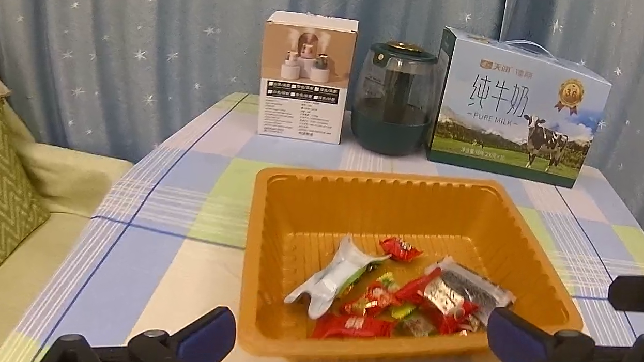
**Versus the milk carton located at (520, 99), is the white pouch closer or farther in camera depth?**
closer

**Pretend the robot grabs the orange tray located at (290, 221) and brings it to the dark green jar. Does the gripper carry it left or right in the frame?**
right

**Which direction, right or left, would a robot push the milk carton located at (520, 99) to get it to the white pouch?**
left

